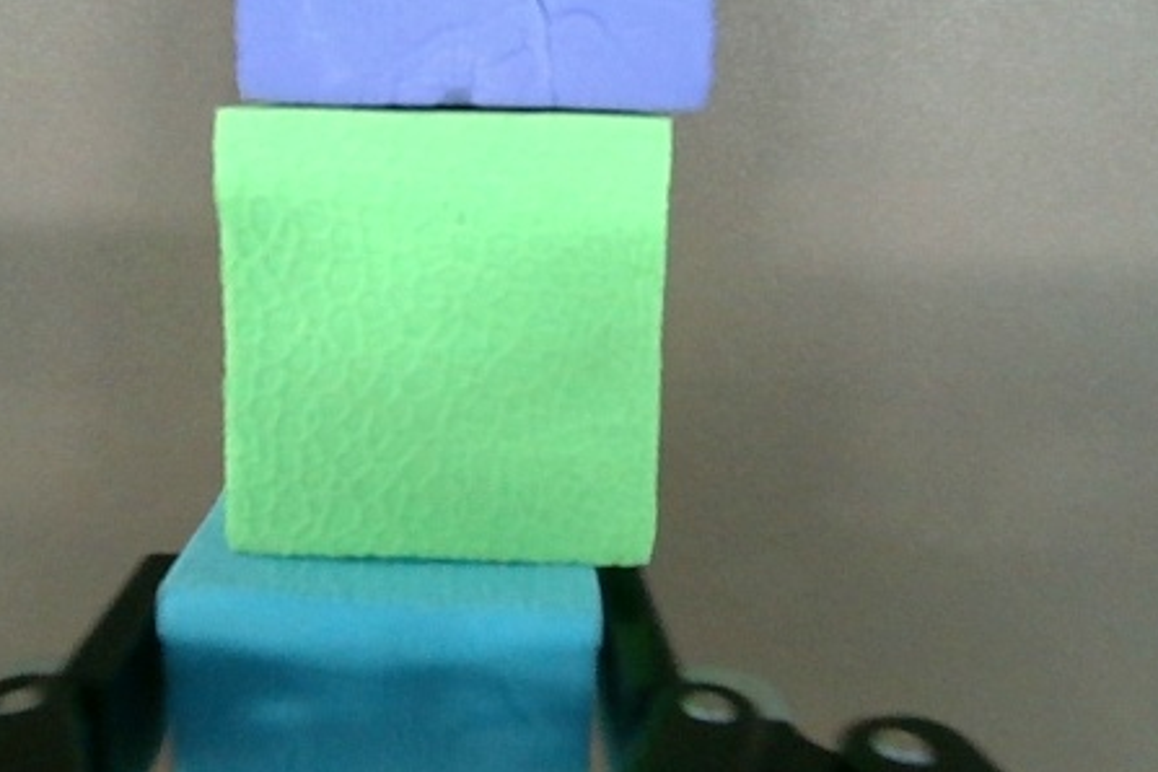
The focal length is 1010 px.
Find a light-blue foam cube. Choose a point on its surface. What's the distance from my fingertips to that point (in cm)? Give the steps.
Where the fingertips would meet: at (390, 634), depth ≈ 16.4 cm
Light-blue foam cube: at (382, 737), depth ≈ 13.0 cm
Ahead = object depth − fingertip depth = 13.0 − 16.4 = -3.4 cm
Right of the fingertips ≈ 0.1 cm
Down from the fingertips ≈ 0.1 cm
Distance = √(ahead² + right² + down²) = √((-3.4)² + 0.1² + 0.1²) = 3.4 cm
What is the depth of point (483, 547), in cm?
13.3
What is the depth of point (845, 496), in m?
0.19
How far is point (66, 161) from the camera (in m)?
0.18
